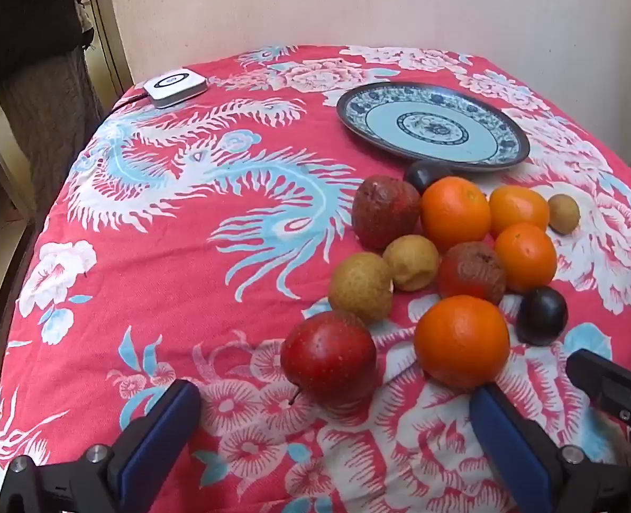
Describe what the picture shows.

A gripper reaches toward a group of assorted fruits on a red floral cloth, with a patterned plate and a small white device farther back.

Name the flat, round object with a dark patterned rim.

A decorative plate.

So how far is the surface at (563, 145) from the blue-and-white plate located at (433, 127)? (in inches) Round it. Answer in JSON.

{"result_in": 6}

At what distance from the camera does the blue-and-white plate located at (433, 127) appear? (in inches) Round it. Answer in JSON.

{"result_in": 9}

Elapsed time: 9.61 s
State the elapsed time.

The elapsed time is 9.61 s.

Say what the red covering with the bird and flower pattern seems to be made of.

It seems to be made of fabric.

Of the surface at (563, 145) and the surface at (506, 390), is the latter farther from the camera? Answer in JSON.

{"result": false}

